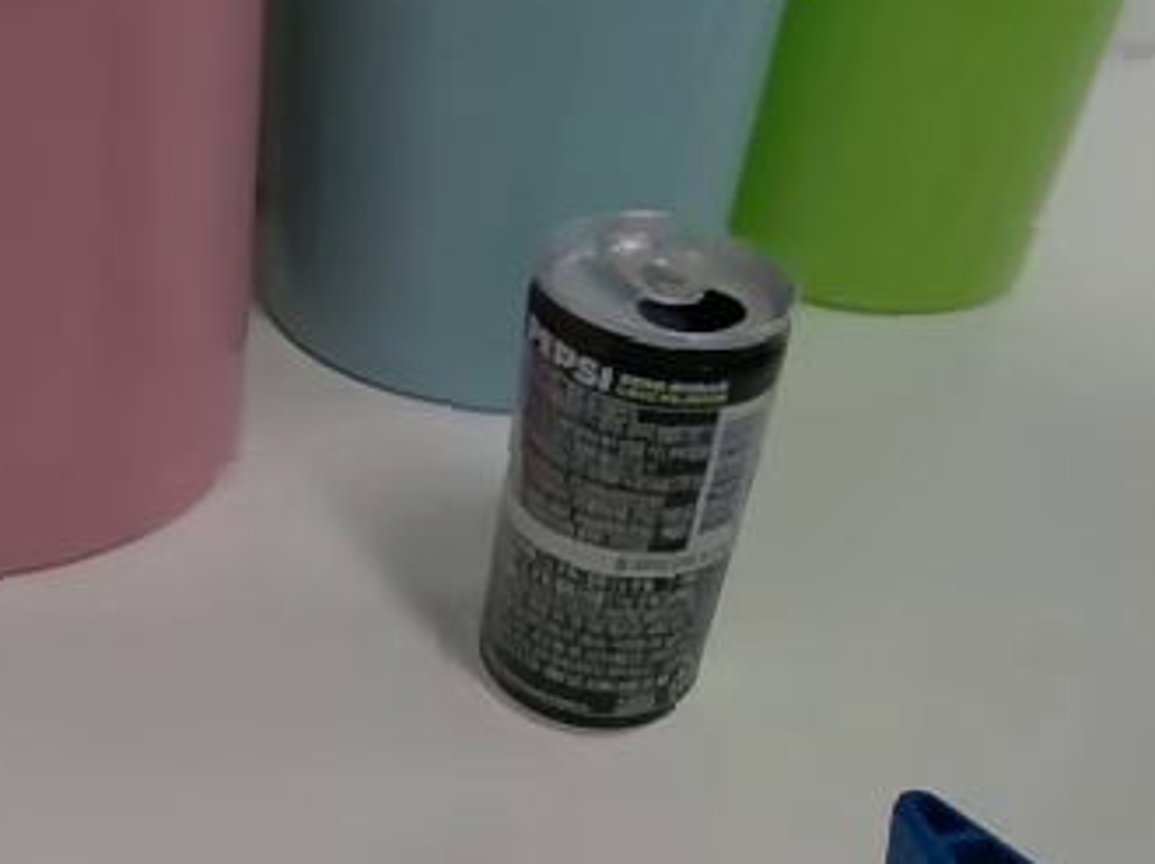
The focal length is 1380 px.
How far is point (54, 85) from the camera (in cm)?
27.6
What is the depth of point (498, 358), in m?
0.410
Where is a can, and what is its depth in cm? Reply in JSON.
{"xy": [642, 400], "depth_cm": 26.1}
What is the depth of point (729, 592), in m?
0.354
